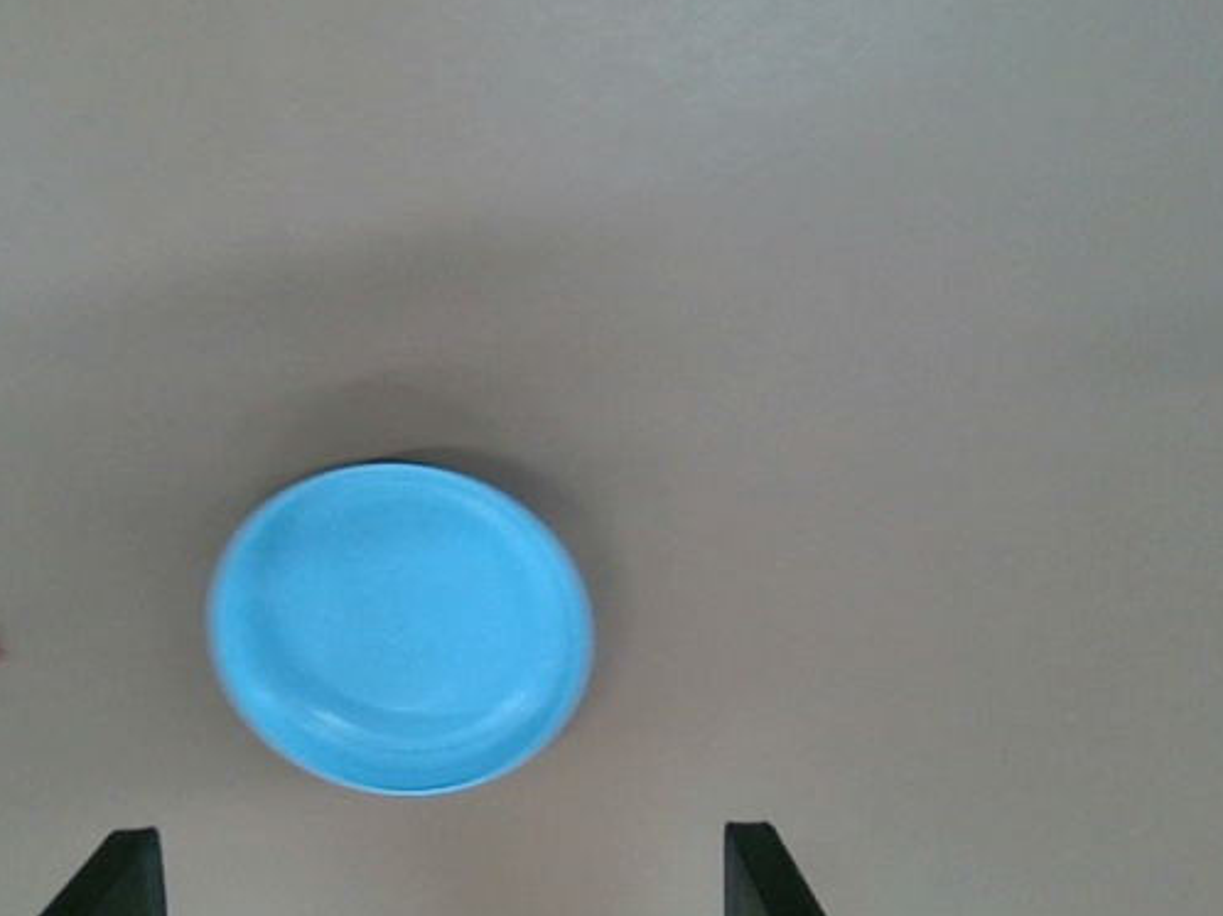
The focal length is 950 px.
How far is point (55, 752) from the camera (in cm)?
56.9
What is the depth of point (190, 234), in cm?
45.7
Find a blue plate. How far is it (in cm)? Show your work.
Pixel: (399, 624)
Edges: (209, 629), (590, 629)
Size in the image = 590 − 209 = 381 px
True size ≈ 20.1 cm
Depth = focal length × true size / size in the image = 950 × 20.1 / 381 = 50.1 cm
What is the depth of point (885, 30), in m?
0.41
